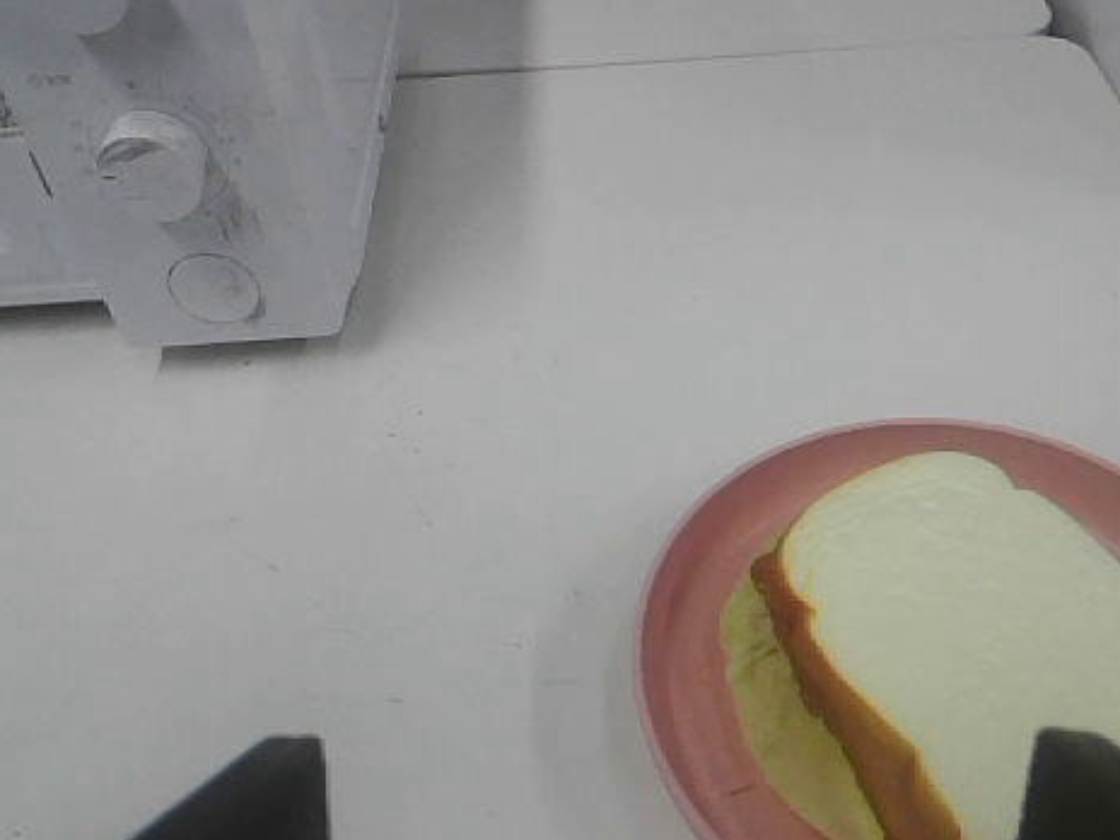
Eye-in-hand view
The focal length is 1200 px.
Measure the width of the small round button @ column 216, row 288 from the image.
1.4 inches
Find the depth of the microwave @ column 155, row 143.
17.0 inches
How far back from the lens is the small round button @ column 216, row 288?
19.7 inches
